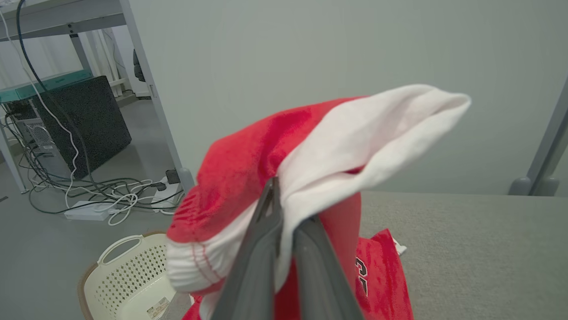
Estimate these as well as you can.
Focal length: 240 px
(1) Work out how far the spot at pixel x=31, y=169 is from the basket at pixel x=120, y=276. Report lengths in centimeters. Tell me briefly.
Solution: Somewhere around 122.2 cm.
(2) What's the z-distance of the basket at pixel x=120, y=276 from the camera in centimeters? Tell me briefly.
Solution: Roughly 64.5 cm.
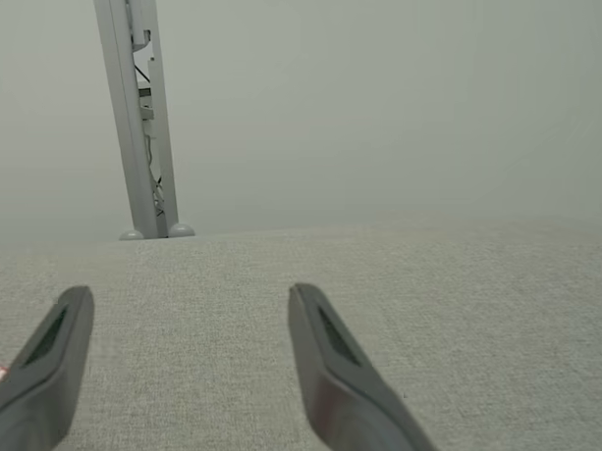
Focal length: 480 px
(3) Work out how far the spot at pixel x=35, y=179 is from the metal post at pixel x=136, y=52. Report lengths in centimeters. Tell me briefly.
Solution: Somewhere around 22.3 cm.
(4) What's the z-distance of the metal post at pixel x=136, y=52 from the camera in centimeters? Tell me briefly.
Solution: Roughly 59.0 cm.
